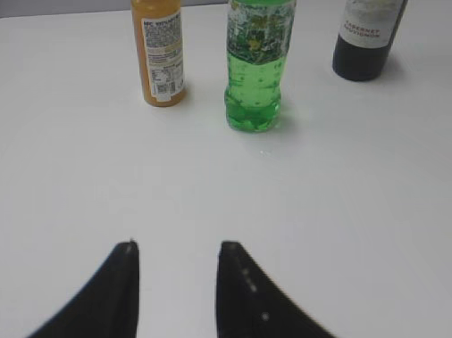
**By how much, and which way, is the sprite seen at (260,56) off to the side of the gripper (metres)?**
0.078 m right

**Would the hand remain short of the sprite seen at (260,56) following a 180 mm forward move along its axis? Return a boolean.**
True

